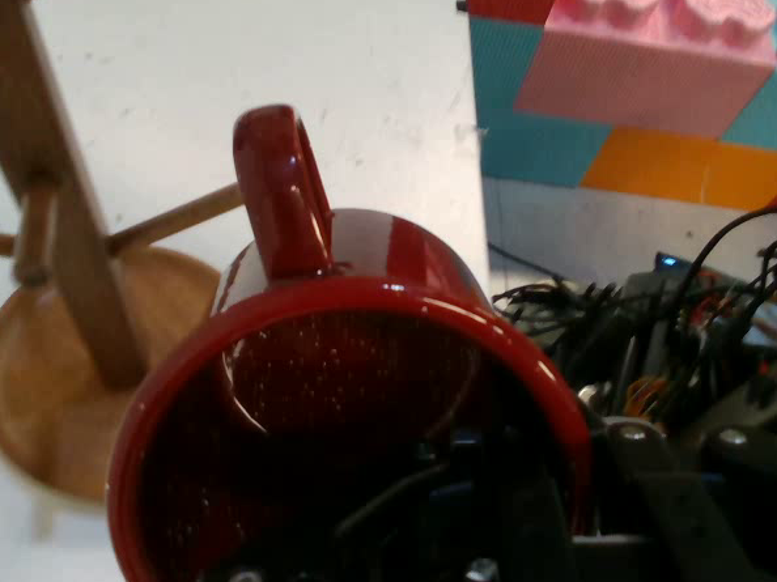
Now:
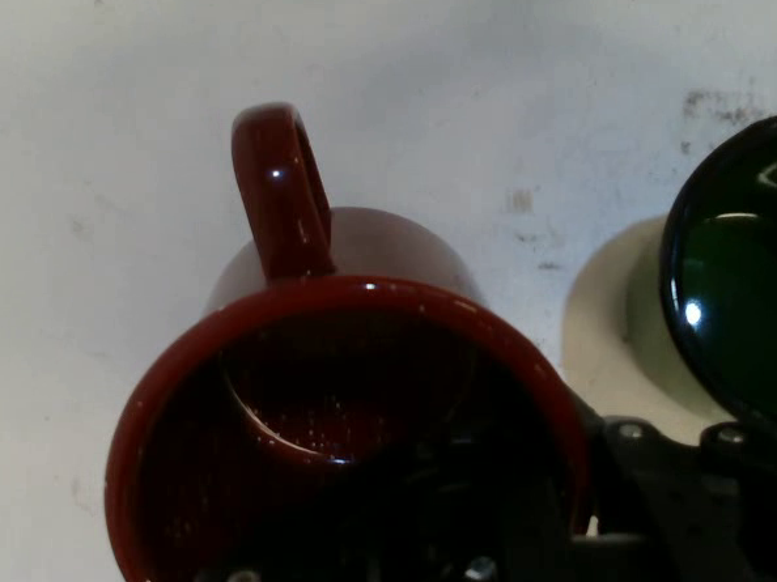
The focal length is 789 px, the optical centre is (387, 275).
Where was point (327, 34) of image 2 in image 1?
out of view
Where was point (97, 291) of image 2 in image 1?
out of view
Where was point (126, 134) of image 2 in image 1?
out of view
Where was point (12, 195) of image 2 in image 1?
out of view
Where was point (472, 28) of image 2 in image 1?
out of view
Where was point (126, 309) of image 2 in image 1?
out of view
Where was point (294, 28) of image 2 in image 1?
out of view
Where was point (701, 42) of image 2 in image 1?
out of view
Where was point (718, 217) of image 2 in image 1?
out of view
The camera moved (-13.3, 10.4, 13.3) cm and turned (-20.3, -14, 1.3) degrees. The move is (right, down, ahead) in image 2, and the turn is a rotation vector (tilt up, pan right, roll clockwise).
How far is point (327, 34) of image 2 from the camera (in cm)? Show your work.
Match in image 1: out of view, so can't triangulate
Estimated depth ≈ 30.4 cm
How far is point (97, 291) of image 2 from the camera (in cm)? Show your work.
Match in image 1: out of view, so can't triangulate
Estimated depth ≈ 29.8 cm
